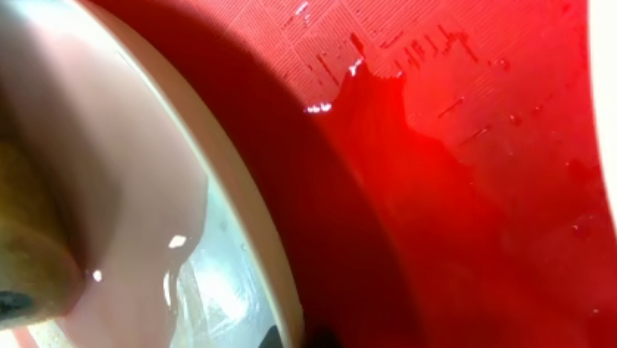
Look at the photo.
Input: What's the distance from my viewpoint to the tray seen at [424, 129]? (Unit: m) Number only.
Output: 0.078
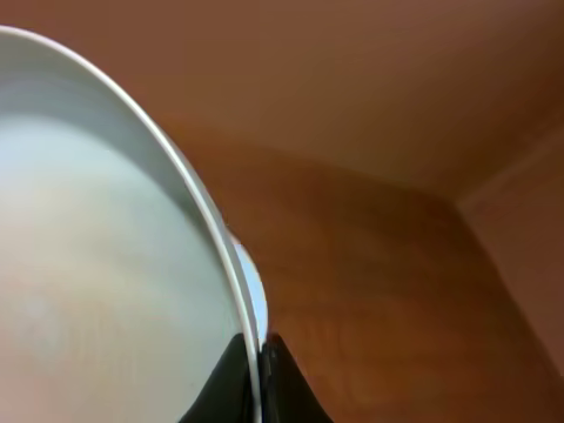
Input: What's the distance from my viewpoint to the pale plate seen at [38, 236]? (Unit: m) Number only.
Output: 0.117
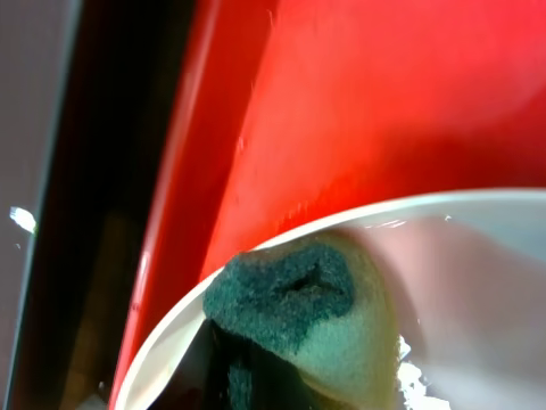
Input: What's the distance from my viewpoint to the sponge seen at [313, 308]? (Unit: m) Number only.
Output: 0.084
